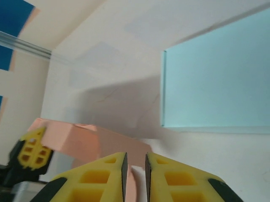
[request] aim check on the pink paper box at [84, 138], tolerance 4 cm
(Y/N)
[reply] N
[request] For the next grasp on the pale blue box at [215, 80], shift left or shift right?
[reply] right
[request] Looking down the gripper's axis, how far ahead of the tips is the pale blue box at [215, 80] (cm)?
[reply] 8.5
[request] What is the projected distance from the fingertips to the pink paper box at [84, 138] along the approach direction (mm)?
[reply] 91
